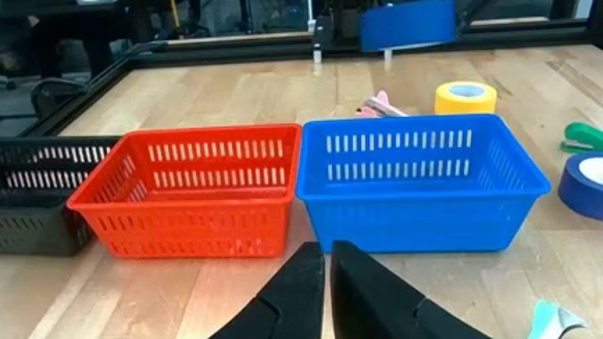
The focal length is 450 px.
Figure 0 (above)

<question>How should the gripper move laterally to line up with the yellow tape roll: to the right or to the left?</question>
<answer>Right.</answer>
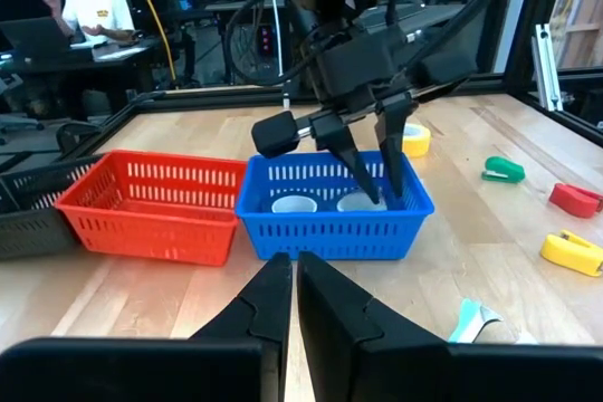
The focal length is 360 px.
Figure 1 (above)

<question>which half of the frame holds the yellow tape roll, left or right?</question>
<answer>Right.</answer>
